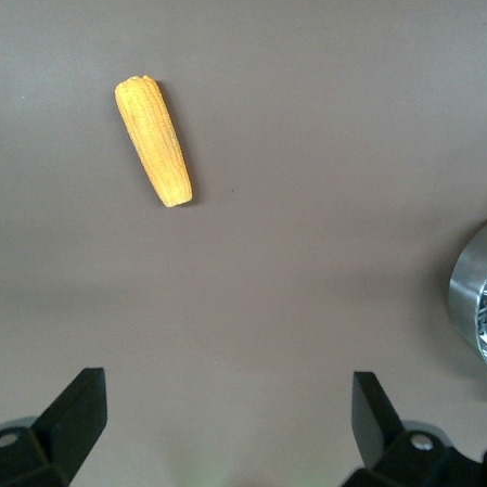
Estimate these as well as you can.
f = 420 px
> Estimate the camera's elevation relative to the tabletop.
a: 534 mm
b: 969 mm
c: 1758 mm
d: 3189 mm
a
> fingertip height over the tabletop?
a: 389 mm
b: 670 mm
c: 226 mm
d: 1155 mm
a
